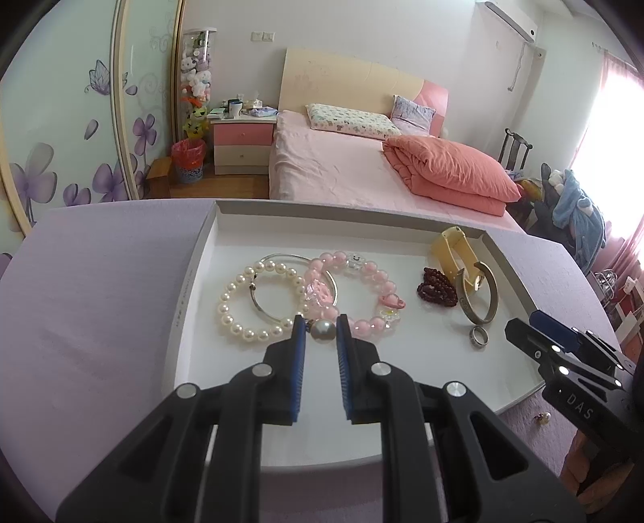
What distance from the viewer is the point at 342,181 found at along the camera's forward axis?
3.289 feet

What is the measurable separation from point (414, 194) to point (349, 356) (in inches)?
44.63

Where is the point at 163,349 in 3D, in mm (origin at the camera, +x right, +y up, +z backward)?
(-110, -61, -140)

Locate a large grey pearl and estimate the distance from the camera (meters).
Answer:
[322,332], 0.121 meters

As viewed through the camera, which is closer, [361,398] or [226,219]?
[361,398]

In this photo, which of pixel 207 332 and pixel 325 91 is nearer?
pixel 207 332

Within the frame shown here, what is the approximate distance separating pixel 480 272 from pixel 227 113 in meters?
1.866

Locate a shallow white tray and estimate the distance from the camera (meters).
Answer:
[193,282], 0.158 meters

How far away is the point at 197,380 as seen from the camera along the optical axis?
0.131 metres

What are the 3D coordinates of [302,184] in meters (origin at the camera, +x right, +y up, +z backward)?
(-0.074, 0.303, -0.924)

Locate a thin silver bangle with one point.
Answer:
(274, 255)

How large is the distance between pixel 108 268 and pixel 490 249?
43.1 centimetres

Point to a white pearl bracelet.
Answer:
(242, 305)

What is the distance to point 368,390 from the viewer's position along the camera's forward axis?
69 millimetres

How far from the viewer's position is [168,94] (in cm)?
127.9

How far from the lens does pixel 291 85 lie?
152.2 centimetres

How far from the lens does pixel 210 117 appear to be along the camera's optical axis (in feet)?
4.607

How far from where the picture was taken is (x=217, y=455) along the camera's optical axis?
3.9cm

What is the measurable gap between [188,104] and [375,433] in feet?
6.815

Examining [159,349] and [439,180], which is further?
[439,180]

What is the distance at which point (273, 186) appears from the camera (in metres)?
1.167

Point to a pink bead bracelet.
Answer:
(374,282)
